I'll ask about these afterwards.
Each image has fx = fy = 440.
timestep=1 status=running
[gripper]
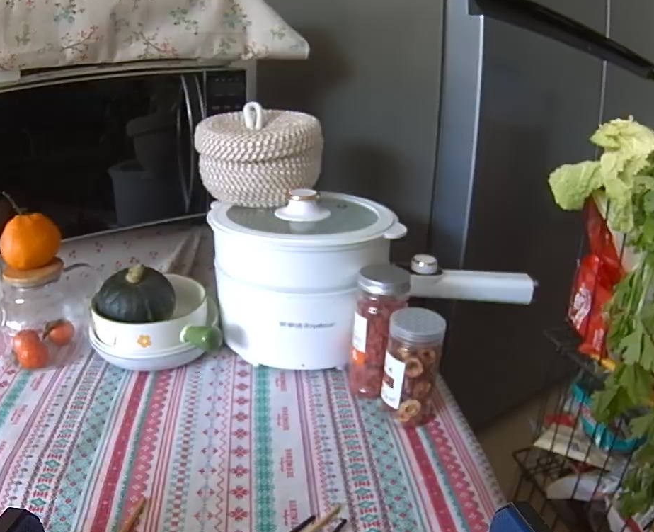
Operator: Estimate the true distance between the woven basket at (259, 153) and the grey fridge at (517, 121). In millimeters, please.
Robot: The distance is about 419 millimetres.
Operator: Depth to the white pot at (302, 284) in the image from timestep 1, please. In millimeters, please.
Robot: Looks like 589 millimetres.
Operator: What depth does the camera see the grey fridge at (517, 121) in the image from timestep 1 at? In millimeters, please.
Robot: 773 millimetres, roughly.
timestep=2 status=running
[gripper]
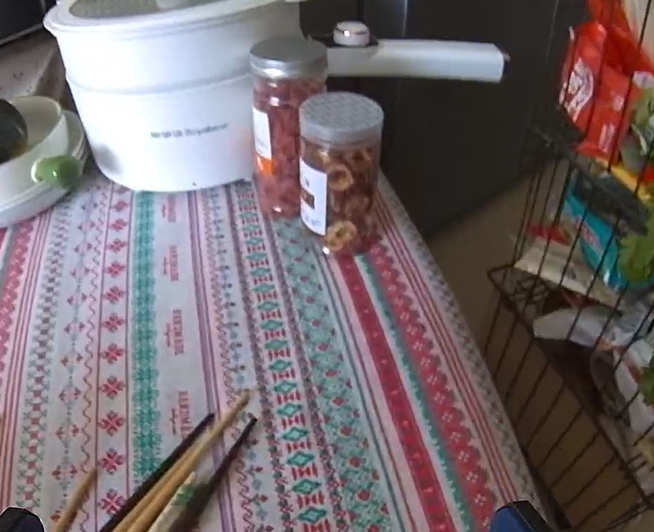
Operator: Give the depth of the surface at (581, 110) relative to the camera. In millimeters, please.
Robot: Somewhere near 379 millimetres.
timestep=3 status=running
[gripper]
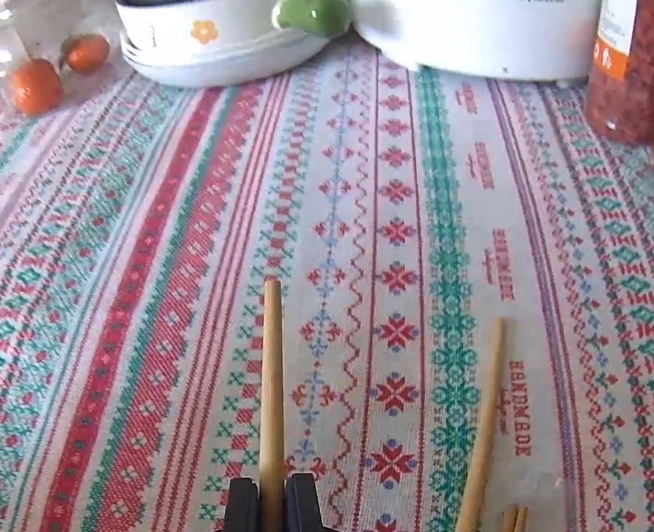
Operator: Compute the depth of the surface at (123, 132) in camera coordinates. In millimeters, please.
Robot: Close to 340 millimetres.
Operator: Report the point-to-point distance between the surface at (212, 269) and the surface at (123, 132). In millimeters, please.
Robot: approx 160 millimetres
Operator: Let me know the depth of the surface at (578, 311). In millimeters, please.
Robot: Roughly 214 millimetres.
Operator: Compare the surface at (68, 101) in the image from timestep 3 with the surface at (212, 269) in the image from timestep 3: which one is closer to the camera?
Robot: Closer: the surface at (212, 269) in the image from timestep 3
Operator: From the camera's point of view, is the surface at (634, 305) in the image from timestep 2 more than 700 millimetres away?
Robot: No
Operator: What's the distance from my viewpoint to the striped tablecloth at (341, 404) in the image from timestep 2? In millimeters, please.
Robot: It's 327 millimetres away.
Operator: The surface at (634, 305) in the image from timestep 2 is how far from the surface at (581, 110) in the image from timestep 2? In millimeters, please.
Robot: 166 millimetres or so.
